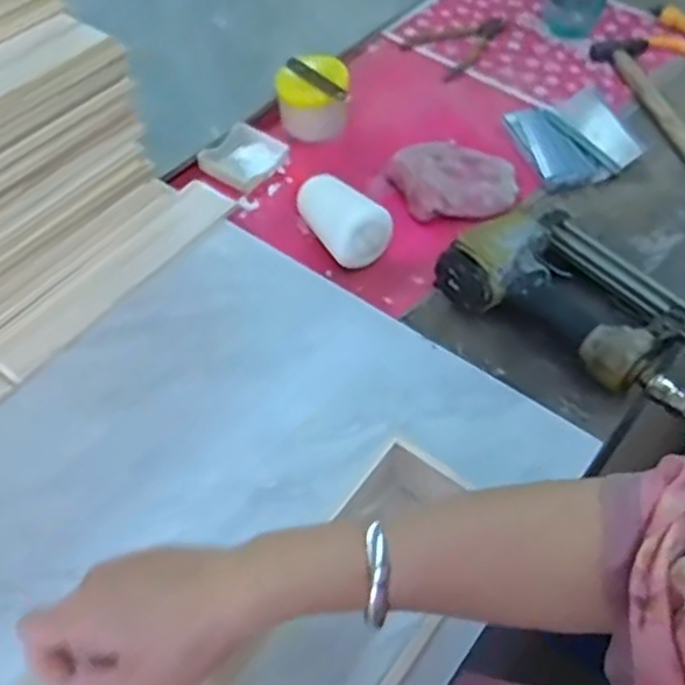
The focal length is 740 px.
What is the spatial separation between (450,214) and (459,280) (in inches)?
5.07

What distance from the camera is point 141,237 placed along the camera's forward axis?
2.389ft

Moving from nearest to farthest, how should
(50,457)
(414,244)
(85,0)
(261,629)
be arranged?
(261,629)
(50,457)
(414,244)
(85,0)

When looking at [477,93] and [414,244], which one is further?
[477,93]

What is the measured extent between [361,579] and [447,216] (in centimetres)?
48.0

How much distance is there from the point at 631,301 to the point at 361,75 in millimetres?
450

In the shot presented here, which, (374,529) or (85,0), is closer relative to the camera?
(374,529)

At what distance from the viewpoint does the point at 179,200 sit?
764 mm

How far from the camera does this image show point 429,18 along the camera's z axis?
1.024 m

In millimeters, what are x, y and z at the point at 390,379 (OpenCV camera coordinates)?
(41, 31, 617)

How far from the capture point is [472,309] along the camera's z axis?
680mm

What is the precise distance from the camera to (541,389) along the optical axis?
2.120ft

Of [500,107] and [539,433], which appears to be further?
[500,107]

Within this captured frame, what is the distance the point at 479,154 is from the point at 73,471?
53.6cm

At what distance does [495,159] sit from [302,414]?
39.9cm

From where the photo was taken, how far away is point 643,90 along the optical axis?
90.9 cm

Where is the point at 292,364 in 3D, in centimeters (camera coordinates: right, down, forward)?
(-4.1, 1.8, 61.6)

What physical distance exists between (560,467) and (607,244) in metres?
0.259

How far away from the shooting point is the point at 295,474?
1.868 ft

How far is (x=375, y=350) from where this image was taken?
2.078 ft

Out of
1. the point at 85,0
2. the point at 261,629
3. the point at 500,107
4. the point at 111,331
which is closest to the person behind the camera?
the point at 261,629

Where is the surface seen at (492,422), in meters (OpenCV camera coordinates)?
(0.123, 0.066, 0.603)

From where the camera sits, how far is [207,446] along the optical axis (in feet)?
1.911
